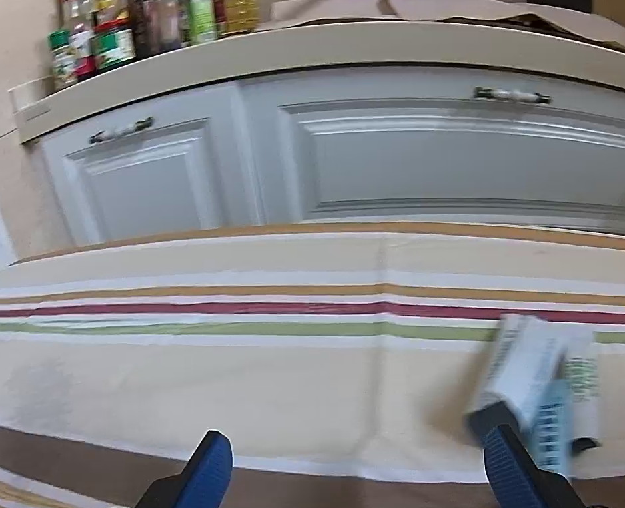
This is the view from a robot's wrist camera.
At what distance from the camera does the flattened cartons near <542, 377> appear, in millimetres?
About 161 mm.
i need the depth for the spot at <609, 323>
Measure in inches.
It's about 8.4 in away.
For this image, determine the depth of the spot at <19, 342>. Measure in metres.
About 0.272 m from the camera.
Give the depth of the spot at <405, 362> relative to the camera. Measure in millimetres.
That's 208 mm.
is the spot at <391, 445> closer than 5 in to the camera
no
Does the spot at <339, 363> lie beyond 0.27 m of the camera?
no
